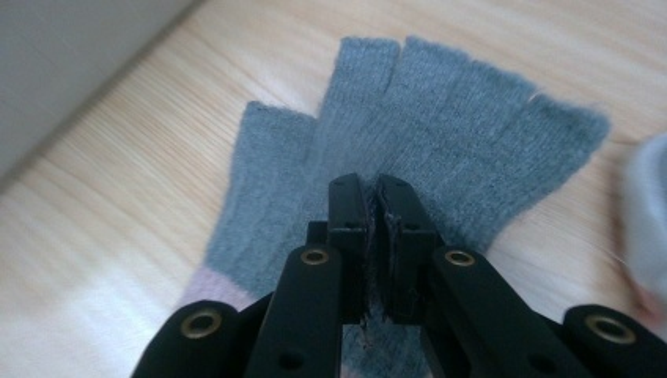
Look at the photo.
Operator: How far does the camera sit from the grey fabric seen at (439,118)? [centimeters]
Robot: 13 centimeters
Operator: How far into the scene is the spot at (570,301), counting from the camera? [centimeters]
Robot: 13 centimeters
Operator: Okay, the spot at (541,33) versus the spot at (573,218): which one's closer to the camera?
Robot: the spot at (573,218)
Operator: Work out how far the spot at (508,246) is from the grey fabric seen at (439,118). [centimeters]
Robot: 6 centimeters
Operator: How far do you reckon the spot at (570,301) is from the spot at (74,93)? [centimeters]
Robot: 24 centimeters
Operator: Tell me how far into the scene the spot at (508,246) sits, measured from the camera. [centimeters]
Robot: 14 centimeters
